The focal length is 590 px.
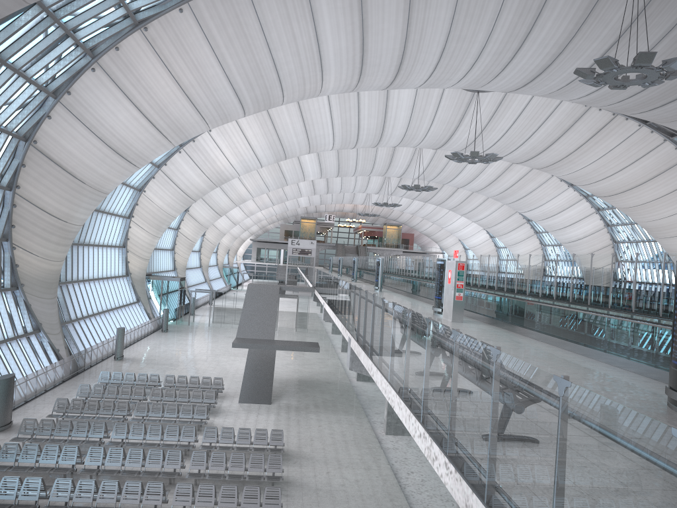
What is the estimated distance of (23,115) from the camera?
23.1m

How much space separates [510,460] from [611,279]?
11.7 metres

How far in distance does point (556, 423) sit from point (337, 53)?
2631 cm

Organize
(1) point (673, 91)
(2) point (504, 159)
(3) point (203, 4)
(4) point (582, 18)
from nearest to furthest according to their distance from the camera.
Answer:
(3) point (203, 4), (4) point (582, 18), (1) point (673, 91), (2) point (504, 159)

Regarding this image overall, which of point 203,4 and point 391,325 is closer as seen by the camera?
point 391,325

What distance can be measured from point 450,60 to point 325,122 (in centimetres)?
1650

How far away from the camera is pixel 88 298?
35997mm

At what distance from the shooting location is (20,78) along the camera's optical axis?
69.7ft

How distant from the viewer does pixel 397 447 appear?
70.2ft

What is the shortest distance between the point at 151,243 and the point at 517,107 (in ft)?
99.1

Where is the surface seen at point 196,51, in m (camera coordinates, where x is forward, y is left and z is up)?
(24.78, 6.02, 8.54)

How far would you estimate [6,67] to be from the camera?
19803 millimetres

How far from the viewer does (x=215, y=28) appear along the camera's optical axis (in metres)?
24.1

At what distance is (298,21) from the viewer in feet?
81.7

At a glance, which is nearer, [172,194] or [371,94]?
[371,94]

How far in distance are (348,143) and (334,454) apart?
3264cm

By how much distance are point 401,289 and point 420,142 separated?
21095 millimetres

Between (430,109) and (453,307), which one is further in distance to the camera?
(430,109)

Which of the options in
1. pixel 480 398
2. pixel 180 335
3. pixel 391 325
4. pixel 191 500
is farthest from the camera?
pixel 180 335

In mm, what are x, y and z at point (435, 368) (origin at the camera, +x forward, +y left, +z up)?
(5480, -905, -1066)

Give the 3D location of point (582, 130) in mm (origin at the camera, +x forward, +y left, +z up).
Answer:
(44475, -18481, 9353)

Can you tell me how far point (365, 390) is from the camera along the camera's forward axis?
30510 mm

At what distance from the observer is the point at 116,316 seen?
4054cm
